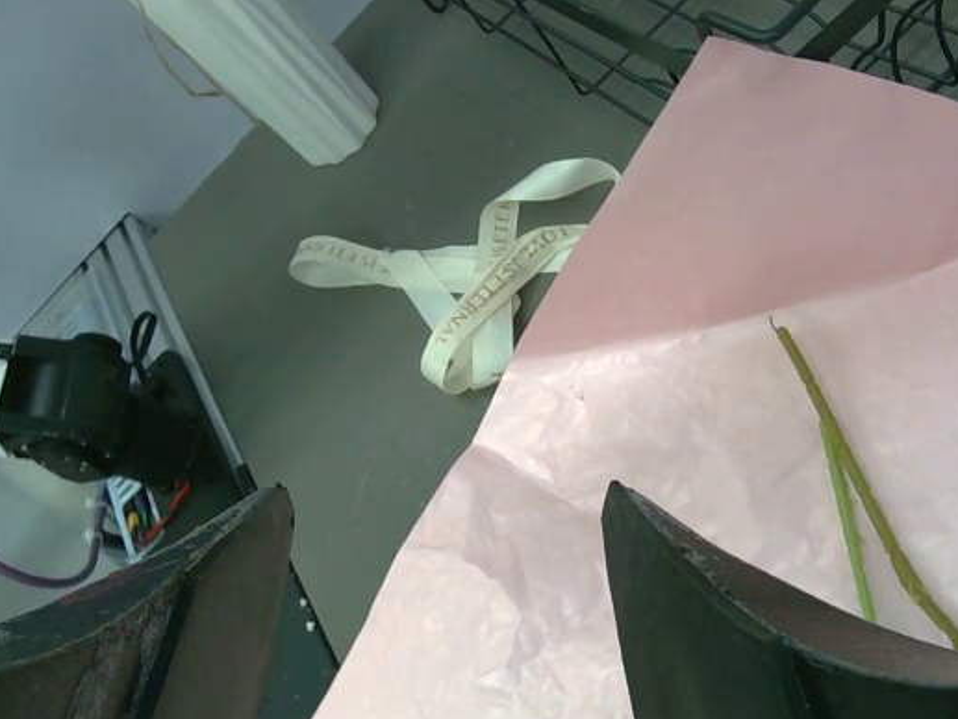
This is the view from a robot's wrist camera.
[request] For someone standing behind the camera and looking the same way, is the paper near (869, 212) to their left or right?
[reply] Right.
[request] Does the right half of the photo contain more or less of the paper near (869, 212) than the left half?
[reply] More.
